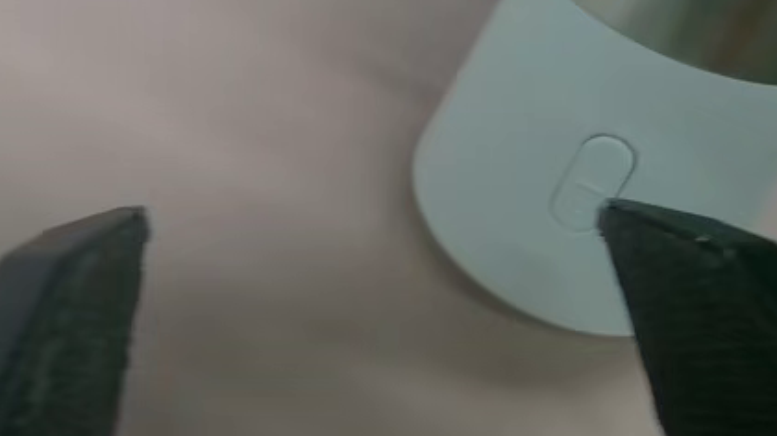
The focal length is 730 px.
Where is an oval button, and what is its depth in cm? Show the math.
Position in the image: (600, 178)
Edge pixels: (564, 226), (619, 138)
Span in the image = sqrt((619 - 564)^2 + (226 - 138)^2) = 104 px
Physical span ≈ 2.3 cm
Depth = focal length * physical span / span in the image = 730 * 2.3 / 104 = 16.1 cm
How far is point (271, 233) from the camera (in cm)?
18.6
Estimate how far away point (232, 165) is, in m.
0.200
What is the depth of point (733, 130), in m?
0.146
